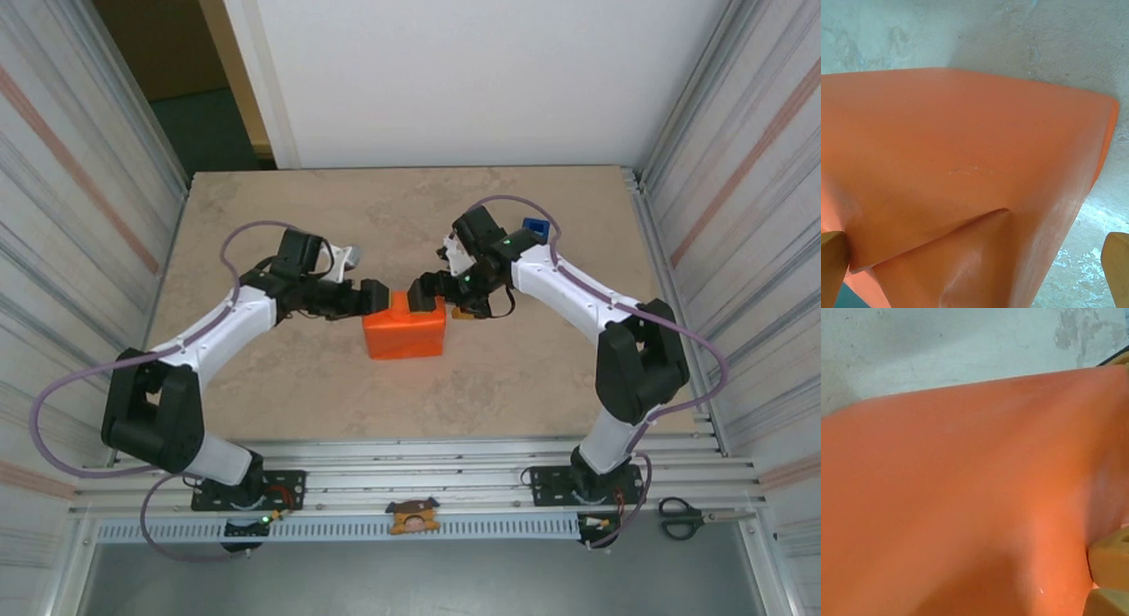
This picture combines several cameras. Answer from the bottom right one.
(1) Compute the depth of the paper at 912,525 in camera coordinates. (in cm) Round it.
Solution: Estimated at 10 centimeters.
(2) Check whether the distance from the camera to pixel 1071,471 exceeds 5.9 centimeters. Yes or no?
Solution: yes
(3) Which one's further back, pixel 1086,547 or pixel 824,384?
Solution: I think pixel 824,384.
(4) Is pixel 980,562 nearer the camera than pixel 1118,310, or is it the reverse?
Solution: Pixel 980,562 is closest.
(5) Could you estimate how far pixel 951,557 is from the camera? (in cm) Round it.
Solution: Somewhere near 9 centimeters.
(6) How far do you reckon pixel 824,384 is from the paper at 912,525? (in cm) Round it.
Solution: Roughly 17 centimeters in a straight line.
